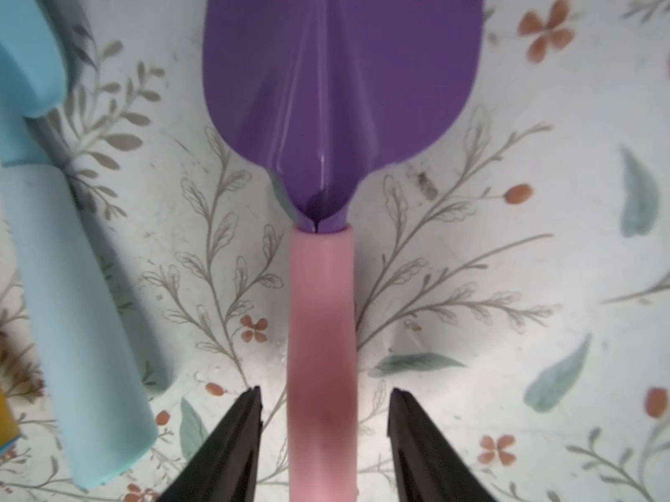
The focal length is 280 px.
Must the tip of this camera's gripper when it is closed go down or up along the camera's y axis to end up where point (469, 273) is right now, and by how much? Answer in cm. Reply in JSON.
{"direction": "up", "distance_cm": 4.2}

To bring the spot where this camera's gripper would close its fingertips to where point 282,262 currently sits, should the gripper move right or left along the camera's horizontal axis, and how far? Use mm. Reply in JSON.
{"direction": "left", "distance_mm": 18}

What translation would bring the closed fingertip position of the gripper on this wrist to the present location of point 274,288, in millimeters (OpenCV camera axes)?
(-21, -36, 9)

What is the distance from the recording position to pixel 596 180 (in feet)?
0.284

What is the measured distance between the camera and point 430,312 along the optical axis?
101 millimetres

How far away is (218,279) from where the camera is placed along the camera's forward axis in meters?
0.106

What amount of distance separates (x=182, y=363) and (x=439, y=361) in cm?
10.2

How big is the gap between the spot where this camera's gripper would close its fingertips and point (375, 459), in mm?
42

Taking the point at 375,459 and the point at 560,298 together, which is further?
the point at 375,459

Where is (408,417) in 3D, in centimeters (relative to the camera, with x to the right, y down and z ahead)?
(2.1, 4.6, 8.4)

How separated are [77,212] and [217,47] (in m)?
0.083

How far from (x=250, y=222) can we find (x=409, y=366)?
7.7 cm

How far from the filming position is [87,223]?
106 millimetres

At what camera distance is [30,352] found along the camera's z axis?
12.3cm

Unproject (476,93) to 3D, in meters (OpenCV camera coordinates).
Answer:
(0.042, -0.044, 0.084)

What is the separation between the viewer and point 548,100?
83 mm

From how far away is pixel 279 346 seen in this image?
0.110m

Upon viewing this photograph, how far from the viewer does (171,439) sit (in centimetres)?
12.6

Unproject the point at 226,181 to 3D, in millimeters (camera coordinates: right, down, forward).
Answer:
(-38, -23, 97)

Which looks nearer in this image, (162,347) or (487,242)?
(487,242)

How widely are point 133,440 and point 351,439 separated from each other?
0.076 metres

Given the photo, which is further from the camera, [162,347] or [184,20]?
[162,347]

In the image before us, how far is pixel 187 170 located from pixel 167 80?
28mm

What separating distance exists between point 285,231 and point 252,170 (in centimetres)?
2.2

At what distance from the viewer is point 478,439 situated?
0.111 meters
